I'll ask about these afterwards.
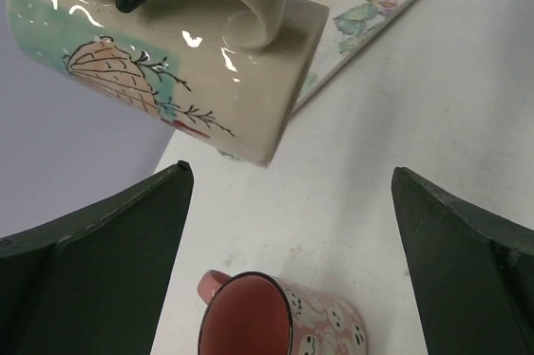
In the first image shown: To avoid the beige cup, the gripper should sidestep right.
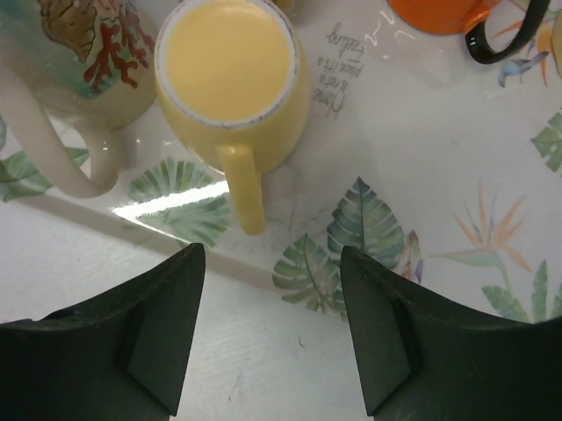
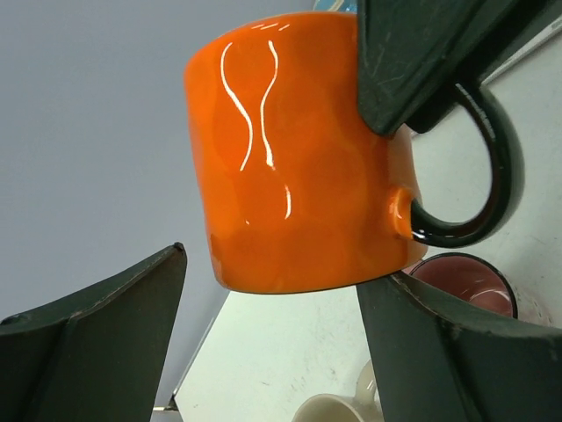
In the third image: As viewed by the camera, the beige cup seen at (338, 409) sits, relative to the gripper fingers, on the right.
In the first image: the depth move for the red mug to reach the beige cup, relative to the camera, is closer
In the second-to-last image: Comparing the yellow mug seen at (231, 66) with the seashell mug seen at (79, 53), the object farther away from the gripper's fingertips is the seashell mug.
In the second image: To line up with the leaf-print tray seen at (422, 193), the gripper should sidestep right.
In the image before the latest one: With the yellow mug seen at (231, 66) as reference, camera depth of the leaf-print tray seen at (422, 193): farther.
